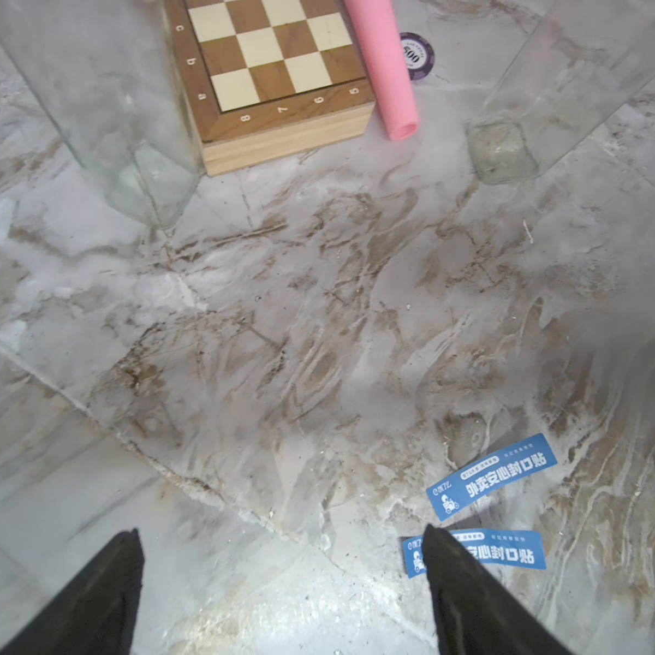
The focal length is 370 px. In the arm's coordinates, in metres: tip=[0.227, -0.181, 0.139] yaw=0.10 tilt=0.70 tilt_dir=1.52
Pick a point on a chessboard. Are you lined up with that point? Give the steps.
Chessboard: pixel (269, 62)
Spot straight below the gripper: (257, 481)
Error right in the image: about 0.004 m
Error up in the image: about 0.250 m
Image right, in the arm's axes = (cos(yaw), sin(yaw)) = (cos(0.10), sin(0.10)) = (0.995, 0.100)
Image up, in the arm's axes = (-sin(yaw), cos(yaw)) = (-0.100, 0.995)
Move = error right * image right + error up * image up = 0.004 * (0.995, 0.100) + 0.250 * (-0.100, 0.995) = (-0.021, 0.249) m
Target = tip + move = (0.227, -0.181) + (-0.021, 0.249) = (0.206, 0.068) m
Distance to move = sqrt((-0.021)^2 + 0.249^2) = 0.250 m
Lined up (within 0.02 m)? 0.250 >= 0.02, so no
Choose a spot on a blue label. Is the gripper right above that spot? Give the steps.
Blue label: pixel (524, 458)
Spot straight below the gripper: (257, 481)
Error right in the image: about 0.166 m
Error up in the image: about 0.011 m
Image right, in the arm's axes = (cos(yaw), sin(yaw)) = (cos(0.10), sin(0.10)) = (0.995, 0.100)
Image up, in the arm's axes = (-sin(yaw), cos(yaw)) = (-0.100, 0.995)
Move = error right * image right + error up * image up = 0.166 * (0.995, 0.100) + 0.011 * (-0.100, 0.995) = (0.164, 0.028) m
Target = tip + move = (0.227, -0.181) + (0.164, 0.028) = (0.391, -0.153) m
Distance to move = sqrt(0.164^2 + 0.028^2) = 0.166 m
Lined up (within 0.02 m)? 0.166 >= 0.02, so no
